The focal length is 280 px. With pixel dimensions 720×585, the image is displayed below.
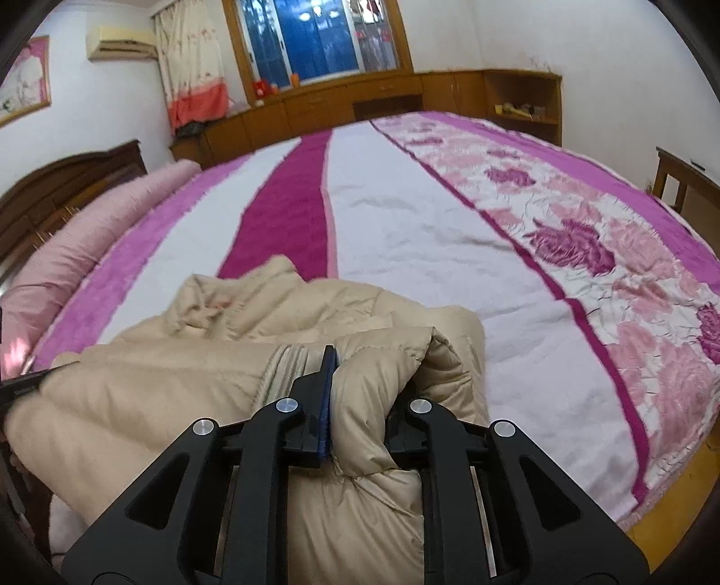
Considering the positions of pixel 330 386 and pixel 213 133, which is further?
pixel 213 133

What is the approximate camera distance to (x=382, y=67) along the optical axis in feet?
6.628

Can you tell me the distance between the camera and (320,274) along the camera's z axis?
1.056 feet

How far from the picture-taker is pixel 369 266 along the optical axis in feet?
1.011

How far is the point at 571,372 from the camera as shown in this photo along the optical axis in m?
0.148

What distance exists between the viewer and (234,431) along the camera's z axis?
7.0 cm

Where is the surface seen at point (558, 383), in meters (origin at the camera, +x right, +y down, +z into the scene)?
(0.144, 0.068, 0.147)

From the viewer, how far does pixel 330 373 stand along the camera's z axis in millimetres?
97

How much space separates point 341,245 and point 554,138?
1962 millimetres

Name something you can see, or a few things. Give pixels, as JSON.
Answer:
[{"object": "pink bolster", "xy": [67, 257]}, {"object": "beige jacket", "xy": [189, 377]}]

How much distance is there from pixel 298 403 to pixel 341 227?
1.131 feet

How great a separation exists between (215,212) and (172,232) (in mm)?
147

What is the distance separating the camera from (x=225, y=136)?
188.2 centimetres

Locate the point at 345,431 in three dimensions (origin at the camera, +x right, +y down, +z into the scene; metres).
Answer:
(-0.003, 0.044, 0.075)

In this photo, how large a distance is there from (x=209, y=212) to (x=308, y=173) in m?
0.292

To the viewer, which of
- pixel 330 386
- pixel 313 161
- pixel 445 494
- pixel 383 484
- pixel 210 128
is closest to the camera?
pixel 445 494

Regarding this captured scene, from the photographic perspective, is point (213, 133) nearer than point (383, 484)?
No

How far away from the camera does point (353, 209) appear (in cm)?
42.7
